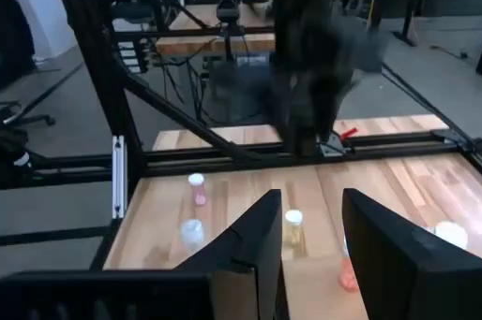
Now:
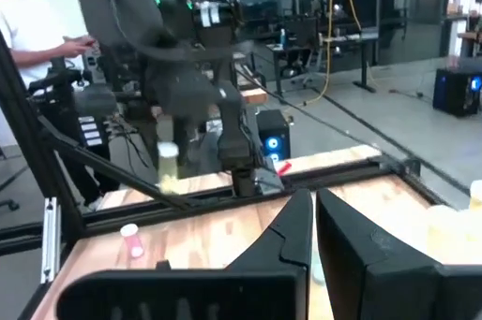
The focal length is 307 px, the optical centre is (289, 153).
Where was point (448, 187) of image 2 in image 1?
hidden
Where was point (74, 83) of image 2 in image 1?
[113, 3]
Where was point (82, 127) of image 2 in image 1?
[122, 53]
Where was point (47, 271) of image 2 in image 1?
[117, 208]
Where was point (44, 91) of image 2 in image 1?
hidden
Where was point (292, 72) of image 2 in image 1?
hidden
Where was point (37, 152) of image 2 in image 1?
[109, 89]
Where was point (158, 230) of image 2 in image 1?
[218, 180]
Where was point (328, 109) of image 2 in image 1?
hidden
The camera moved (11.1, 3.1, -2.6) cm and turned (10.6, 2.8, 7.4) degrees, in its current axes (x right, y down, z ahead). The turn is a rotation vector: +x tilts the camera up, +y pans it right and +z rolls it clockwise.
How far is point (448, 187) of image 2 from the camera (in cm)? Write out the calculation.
Same point in image 1: hidden, so can't triangulate
Depth by eye ~ 217.2 cm
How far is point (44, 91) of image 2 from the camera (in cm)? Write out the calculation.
Same point in image 1: hidden, so can't triangulate
Depth by eye ~ 142.4 cm
